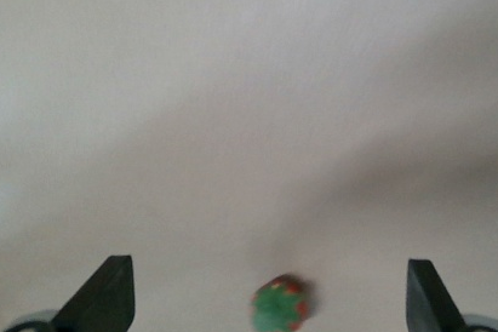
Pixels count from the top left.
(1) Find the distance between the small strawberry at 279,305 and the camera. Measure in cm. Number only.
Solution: 26.7
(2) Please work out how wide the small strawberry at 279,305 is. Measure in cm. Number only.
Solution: 4.0
